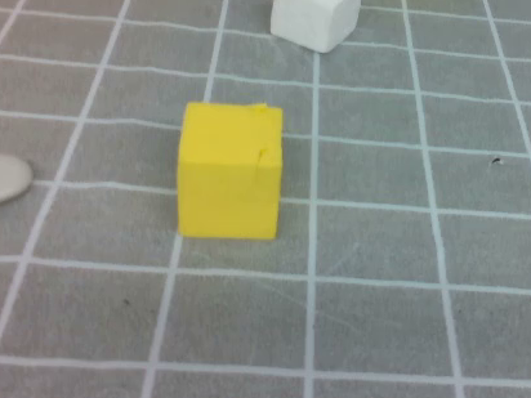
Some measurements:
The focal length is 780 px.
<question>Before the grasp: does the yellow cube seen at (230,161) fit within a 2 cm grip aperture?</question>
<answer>No.</answer>
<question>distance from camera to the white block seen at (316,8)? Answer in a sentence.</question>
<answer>Along the camera's viewing axis, the white block seen at (316,8) is 36.8 cm out.</answer>
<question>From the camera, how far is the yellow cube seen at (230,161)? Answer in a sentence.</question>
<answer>Judging by eye, the yellow cube seen at (230,161) is 26.1 cm from the camera.</answer>
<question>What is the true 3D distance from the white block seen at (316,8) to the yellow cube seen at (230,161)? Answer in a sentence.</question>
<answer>The actual distance between the white block seen at (316,8) and the yellow cube seen at (230,161) is close to 13.2 cm.</answer>
